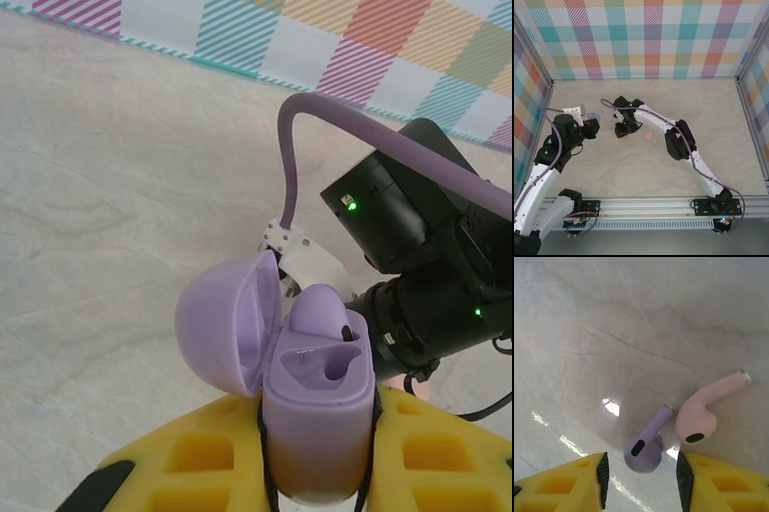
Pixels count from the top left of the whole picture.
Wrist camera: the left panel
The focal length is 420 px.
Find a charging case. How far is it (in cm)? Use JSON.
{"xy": [314, 411], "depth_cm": 6.7}
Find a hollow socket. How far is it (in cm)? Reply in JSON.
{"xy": [322, 368], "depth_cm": 8.2}
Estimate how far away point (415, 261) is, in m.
0.222
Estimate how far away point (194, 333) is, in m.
0.075
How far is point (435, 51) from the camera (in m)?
0.591
